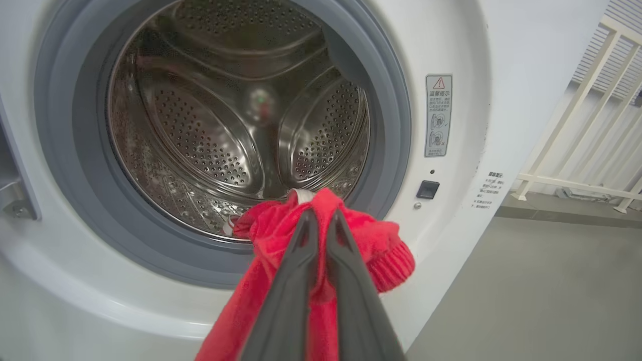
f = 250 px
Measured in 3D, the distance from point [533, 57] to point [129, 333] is 519 millimetres.
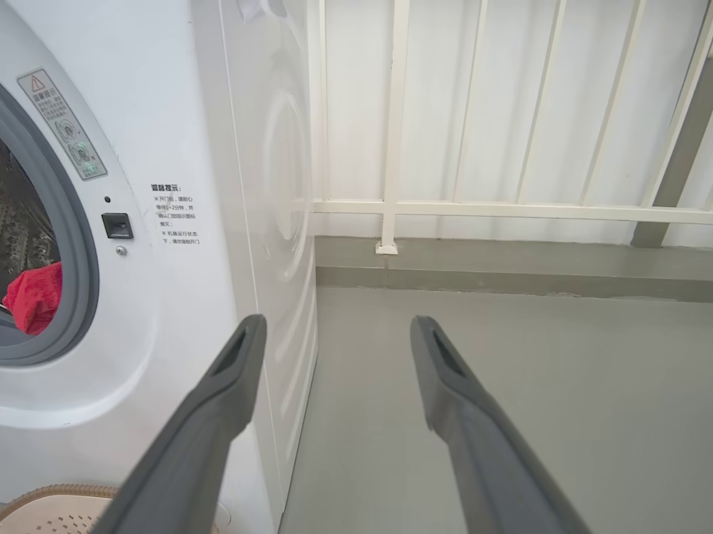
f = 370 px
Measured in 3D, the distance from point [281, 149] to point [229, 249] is 212 millimetres.
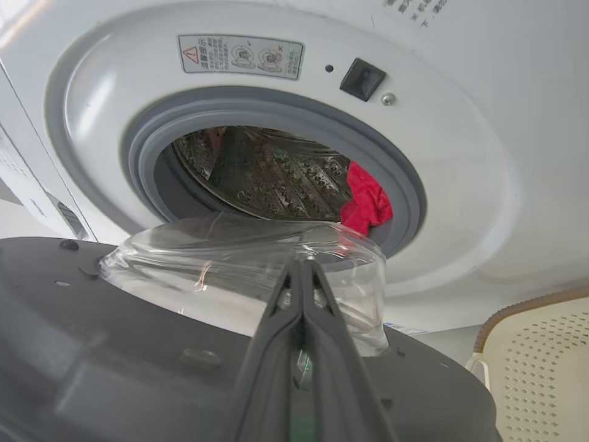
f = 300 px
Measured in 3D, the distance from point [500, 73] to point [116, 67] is 240 millimetres.
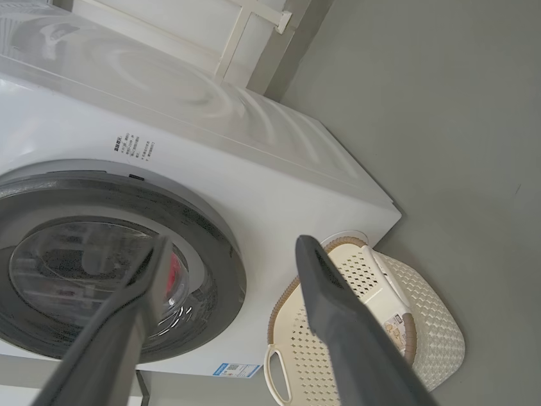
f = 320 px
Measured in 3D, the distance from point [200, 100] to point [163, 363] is 594 millimetres.
